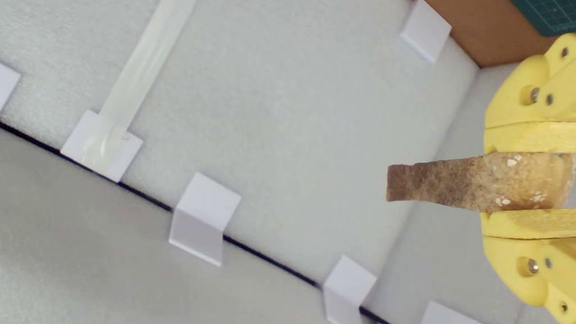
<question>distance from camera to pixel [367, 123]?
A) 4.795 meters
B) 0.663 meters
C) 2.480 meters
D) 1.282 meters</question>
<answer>B</answer>
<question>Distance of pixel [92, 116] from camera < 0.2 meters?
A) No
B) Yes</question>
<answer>A</answer>
